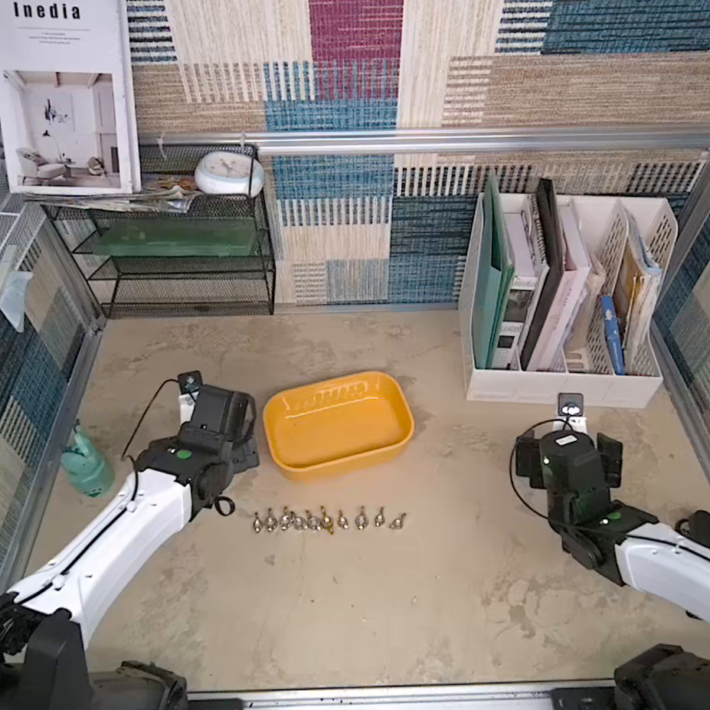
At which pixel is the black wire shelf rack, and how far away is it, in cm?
(133, 249), 93.9 cm
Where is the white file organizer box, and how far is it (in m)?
(561, 295), 0.881 m
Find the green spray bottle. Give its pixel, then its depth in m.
(91, 475), 0.929 m
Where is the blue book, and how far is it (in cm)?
(613, 328), 96.8 cm
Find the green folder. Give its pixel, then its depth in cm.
(495, 276), 84.9 cm
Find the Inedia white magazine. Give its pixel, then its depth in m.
(70, 109), 0.795 m
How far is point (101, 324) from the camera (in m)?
1.227
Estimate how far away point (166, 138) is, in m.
0.946
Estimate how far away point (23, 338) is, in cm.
101.6
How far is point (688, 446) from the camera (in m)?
1.026
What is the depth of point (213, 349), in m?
1.168
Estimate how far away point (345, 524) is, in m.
0.920
